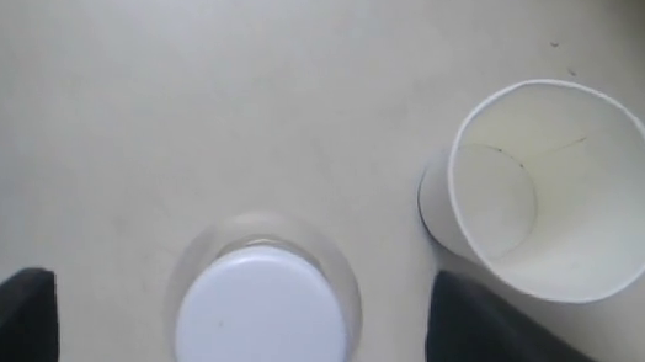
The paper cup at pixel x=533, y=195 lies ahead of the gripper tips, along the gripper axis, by 15.7 cm.
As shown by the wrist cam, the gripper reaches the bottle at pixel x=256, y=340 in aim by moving down.
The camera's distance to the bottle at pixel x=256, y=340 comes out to 13.4 cm.
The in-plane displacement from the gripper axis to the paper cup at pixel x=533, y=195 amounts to 13.5 cm to the right and 4.8 cm down.
